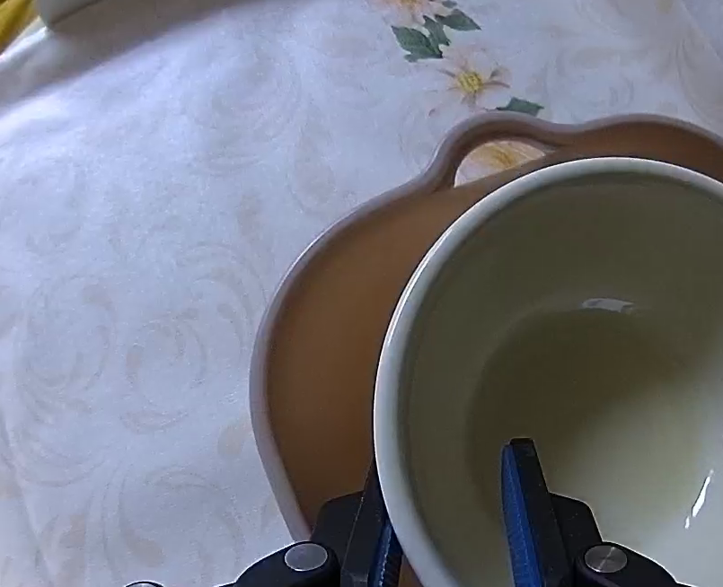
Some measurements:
### Please estimate how far the spot at <153, 464> lies from the spot at <592, 199>. Answer in centimeters. Roughly is fine. Leave out the unit.
15

### Find which of the cream bowl located at <628, 340> and the spot at <365, 529> lies farther from the camera.
cream bowl located at <628, 340>

### how far apart the spot at <77, 138> and the spot at <365, 529>
Answer in centimeters. Roughly is fine. Leave out the unit.
20

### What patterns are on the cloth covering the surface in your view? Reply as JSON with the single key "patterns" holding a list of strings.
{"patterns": ["flowers with green leaves", "faint swirls"]}

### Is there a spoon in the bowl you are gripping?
No, there is no spoon in the bowl.

### Give the 3D distance separating the spot at <353, 387> and the cream bowl located at <628, 340>. Answer in centimeters. Roughly is fine. Leave out the unit.
8

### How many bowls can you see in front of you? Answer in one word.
One

